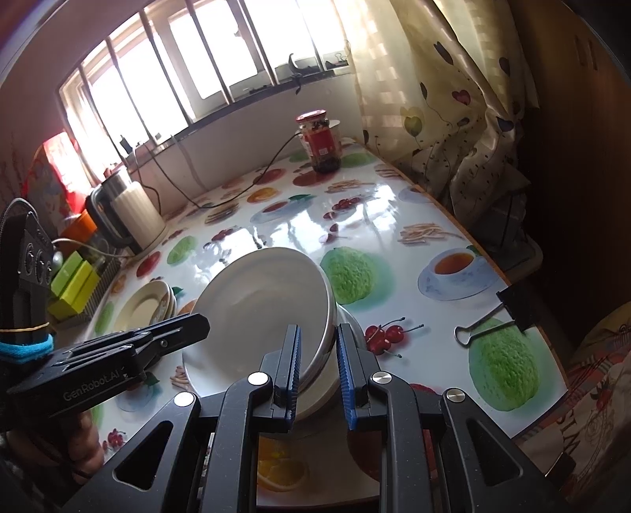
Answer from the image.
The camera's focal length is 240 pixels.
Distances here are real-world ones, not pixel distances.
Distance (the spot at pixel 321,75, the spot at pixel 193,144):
43.1 cm
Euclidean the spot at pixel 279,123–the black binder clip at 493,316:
69.3 cm
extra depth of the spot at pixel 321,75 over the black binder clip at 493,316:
35.1 cm
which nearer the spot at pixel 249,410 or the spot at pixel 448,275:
the spot at pixel 249,410
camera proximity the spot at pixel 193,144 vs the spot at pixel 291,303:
the spot at pixel 291,303
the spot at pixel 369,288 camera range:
26.0 cm
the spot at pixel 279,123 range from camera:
61.3 cm
